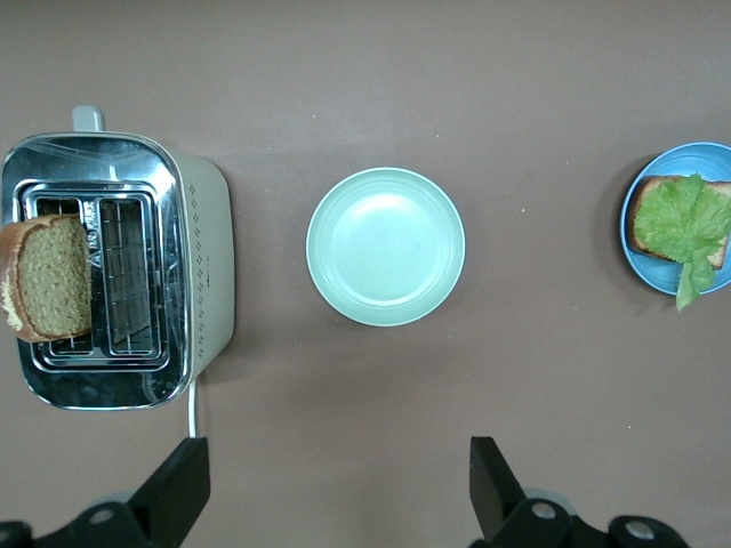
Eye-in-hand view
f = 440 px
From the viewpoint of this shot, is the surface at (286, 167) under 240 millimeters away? no
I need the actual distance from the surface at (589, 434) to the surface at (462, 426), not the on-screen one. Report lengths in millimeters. 188 millimeters
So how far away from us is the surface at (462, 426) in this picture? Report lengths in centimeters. 62.0 centimeters
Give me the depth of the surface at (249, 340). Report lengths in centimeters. 58.7 centimeters
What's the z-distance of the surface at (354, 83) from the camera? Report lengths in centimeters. 54.7 centimeters
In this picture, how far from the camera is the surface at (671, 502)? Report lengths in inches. 25.8 inches
